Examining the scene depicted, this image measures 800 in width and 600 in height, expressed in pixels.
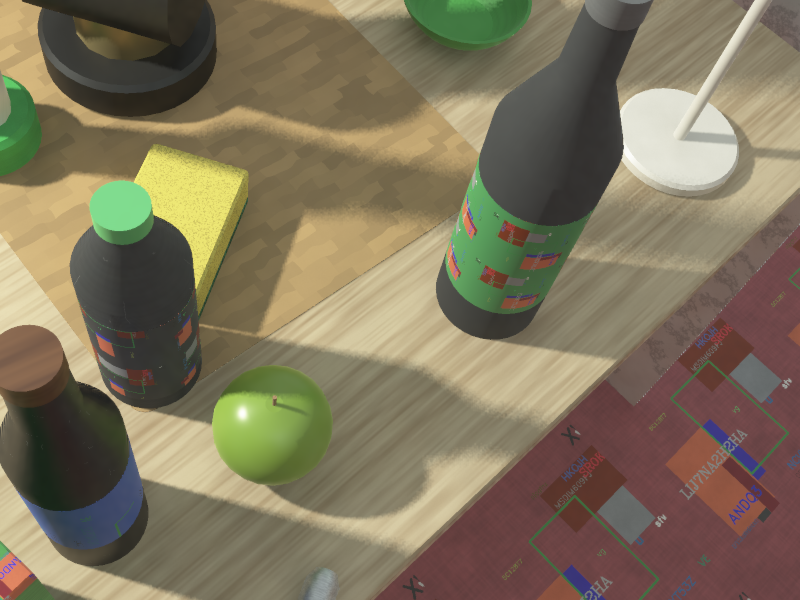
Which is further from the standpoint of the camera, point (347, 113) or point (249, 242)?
point (347, 113)

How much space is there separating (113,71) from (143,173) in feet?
0.310

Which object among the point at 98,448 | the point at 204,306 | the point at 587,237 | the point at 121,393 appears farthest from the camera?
the point at 587,237

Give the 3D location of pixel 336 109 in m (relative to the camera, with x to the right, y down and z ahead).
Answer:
(-0.050, -0.150, 0.776)

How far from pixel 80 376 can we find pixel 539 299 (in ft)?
1.006

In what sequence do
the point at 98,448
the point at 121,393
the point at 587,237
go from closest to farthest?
the point at 98,448
the point at 121,393
the point at 587,237

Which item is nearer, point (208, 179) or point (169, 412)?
point (169, 412)

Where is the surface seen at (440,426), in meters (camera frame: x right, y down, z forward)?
(0.027, 0.085, 0.663)

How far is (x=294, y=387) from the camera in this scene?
0.591 m

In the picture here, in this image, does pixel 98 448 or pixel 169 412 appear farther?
pixel 169 412

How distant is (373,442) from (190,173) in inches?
8.85

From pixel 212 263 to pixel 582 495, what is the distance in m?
0.900

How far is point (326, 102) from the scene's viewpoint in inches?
30.64

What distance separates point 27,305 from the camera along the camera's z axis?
26.10 inches

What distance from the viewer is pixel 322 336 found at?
68.2 cm

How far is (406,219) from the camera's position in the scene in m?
0.736

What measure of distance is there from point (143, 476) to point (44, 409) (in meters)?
0.213

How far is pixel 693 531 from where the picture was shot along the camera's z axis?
55.64 inches

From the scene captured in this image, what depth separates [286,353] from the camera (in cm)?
67.2

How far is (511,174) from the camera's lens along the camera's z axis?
544 millimetres

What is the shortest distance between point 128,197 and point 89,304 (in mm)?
69

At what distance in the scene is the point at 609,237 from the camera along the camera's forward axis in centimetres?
75.5

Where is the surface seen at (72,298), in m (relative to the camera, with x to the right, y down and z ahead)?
(-0.222, -0.001, 0.669)
